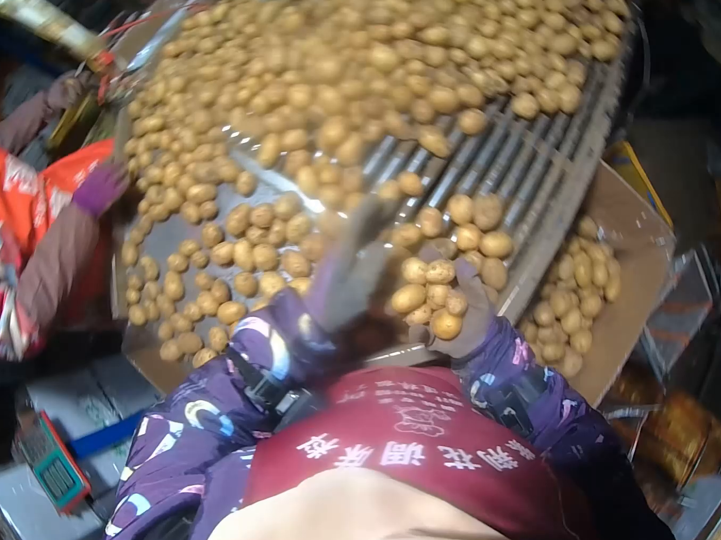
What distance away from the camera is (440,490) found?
0.495 ft

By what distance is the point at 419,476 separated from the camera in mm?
159

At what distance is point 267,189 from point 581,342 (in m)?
0.687

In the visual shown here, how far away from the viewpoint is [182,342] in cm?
54.3

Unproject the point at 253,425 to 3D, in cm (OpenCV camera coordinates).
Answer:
(-10.7, 15.7, 29.2)

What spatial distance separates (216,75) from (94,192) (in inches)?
13.11

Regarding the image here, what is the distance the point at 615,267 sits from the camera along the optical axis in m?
0.556

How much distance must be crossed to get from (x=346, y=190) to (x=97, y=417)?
948mm

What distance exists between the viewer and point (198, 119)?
51.7 cm

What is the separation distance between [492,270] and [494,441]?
0.301 metres

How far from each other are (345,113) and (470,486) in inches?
19.83

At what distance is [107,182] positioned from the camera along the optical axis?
0.460 meters

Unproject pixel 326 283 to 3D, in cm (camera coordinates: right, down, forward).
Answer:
(-3.2, 1.3, 31.6)

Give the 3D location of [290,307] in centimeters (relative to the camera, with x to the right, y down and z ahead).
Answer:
(-6.9, 3.8, 31.8)

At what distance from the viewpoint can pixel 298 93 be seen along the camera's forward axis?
488 mm

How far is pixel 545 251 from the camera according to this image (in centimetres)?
44.2

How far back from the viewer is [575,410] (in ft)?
0.958
